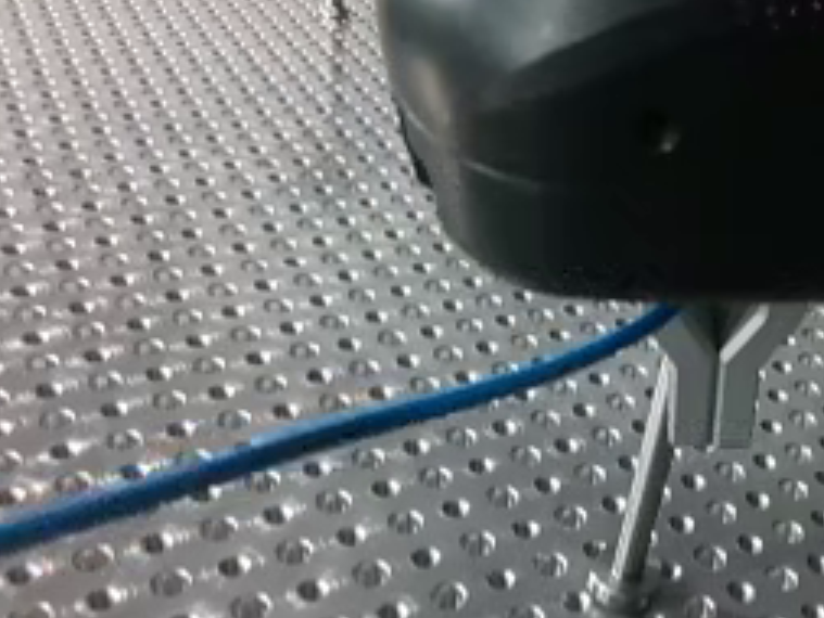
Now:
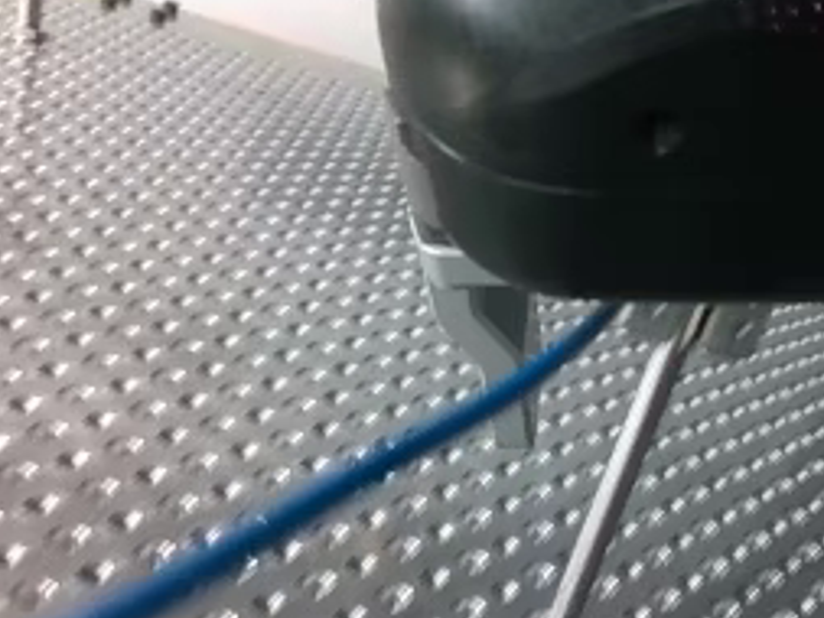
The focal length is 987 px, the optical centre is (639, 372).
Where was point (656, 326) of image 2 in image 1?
hidden
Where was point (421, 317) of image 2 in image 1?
hidden
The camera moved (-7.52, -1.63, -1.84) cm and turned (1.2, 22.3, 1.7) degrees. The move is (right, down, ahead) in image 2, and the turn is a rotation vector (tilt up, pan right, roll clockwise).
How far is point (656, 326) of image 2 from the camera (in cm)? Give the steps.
Match in image 1: hidden, so can't triangulate
Depth ≈ 20.8 cm
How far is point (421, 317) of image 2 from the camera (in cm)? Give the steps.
Match in image 1: hidden, so can't triangulate
Depth ≈ 40.7 cm
